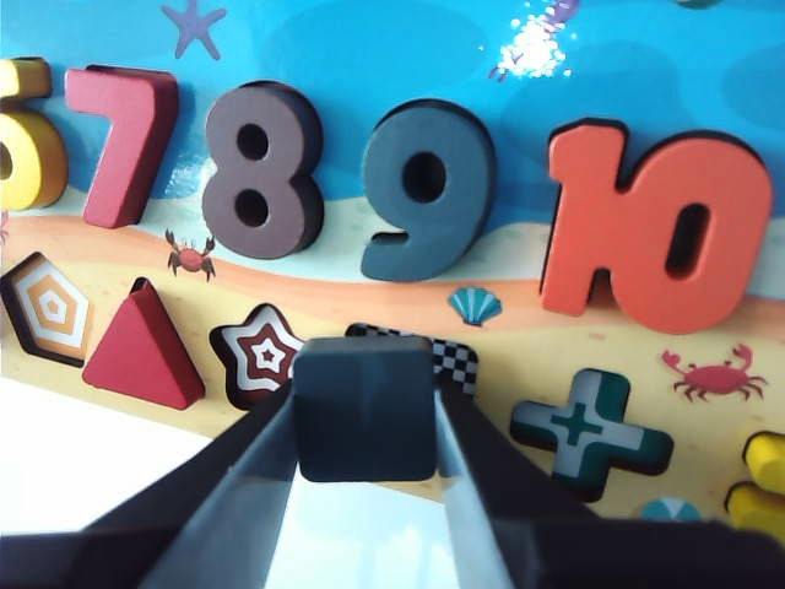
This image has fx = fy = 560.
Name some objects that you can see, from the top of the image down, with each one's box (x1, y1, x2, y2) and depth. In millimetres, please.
- colorful wooden puzzle board: [0, 0, 785, 535], 140 mm
- yellow number 6 block: [0, 58, 67, 210], 143 mm
- red number 7 block: [65, 66, 179, 228], 129 mm
- dark teal number 9 block: [362, 99, 496, 281], 120 mm
- orange number 10 block: [542, 121, 773, 334], 107 mm
- red triangle block: [82, 279, 205, 410], 152 mm
- yellow block: [727, 483, 785, 542], 120 mm

